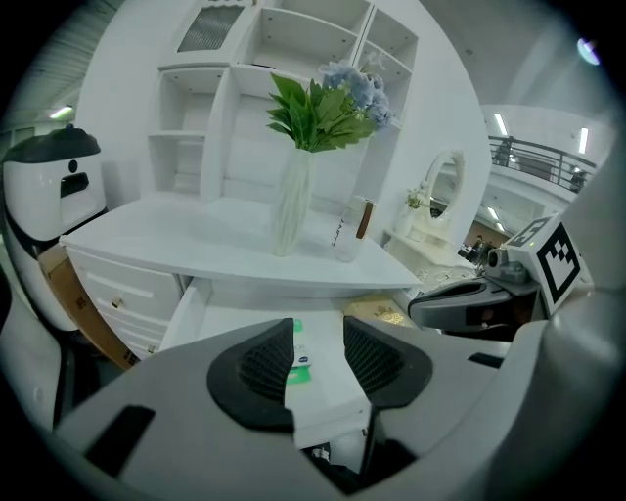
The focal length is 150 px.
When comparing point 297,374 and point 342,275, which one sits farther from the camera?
point 342,275

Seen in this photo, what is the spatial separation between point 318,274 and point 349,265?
10.5 cm

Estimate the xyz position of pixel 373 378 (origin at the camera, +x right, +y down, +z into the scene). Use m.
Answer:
(0.032, 0.071, 0.062)

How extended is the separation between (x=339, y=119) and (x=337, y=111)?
14 mm

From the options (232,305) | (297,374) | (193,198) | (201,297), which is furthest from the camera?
(193,198)

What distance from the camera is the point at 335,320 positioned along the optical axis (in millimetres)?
348

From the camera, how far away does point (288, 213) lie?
25.9 cm

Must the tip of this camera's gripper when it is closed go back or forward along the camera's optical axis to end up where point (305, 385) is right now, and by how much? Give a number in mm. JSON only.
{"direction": "forward", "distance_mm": 90}

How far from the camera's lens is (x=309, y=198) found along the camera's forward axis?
26.8cm

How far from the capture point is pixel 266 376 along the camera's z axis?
0.07m

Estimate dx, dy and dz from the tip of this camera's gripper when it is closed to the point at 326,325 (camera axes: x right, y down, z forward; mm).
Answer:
(21, 133, 219)

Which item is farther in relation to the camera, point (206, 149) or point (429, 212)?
point (429, 212)

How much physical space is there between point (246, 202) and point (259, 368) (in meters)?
0.68

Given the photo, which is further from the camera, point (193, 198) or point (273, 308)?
point (193, 198)

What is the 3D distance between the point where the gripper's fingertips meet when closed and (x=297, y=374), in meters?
0.19

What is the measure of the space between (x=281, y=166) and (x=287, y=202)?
0.54 m

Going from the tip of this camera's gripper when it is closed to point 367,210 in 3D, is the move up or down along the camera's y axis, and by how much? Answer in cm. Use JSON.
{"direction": "up", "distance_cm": 13.2}

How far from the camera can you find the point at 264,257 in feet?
0.94

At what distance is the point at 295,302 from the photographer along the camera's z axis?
0.37 m

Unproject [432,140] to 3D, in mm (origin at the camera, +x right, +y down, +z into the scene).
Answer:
(873, -792, 763)

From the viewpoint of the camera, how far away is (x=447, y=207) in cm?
112.8

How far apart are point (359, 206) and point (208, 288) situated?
1.262ft

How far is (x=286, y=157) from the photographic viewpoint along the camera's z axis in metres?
0.65

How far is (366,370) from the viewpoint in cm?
6.8

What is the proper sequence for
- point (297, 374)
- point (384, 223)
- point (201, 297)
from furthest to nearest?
1. point (384, 223)
2. point (201, 297)
3. point (297, 374)

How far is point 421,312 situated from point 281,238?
25.0 centimetres

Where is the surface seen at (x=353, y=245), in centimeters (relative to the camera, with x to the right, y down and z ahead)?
(9.2, -0.7, 33.6)
